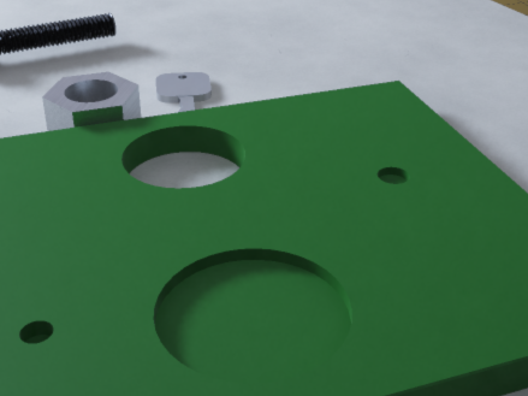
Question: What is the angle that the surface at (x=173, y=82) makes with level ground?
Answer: 1 degree

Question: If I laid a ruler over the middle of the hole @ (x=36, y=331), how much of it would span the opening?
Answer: 0.8 centimeters

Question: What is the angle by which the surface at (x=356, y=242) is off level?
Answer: 0 degrees

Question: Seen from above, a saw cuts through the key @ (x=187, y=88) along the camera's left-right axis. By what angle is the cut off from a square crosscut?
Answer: 8 degrees

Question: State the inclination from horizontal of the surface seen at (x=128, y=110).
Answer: 90 degrees

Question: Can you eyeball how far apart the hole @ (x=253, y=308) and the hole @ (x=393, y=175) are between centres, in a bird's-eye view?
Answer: 8.2 centimeters

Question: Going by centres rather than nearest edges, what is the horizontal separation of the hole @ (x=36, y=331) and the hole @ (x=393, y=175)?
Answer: 12.6 centimeters

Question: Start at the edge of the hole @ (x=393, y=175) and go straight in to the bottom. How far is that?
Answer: 0.3 centimeters

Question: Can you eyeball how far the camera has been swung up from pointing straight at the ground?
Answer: 56 degrees

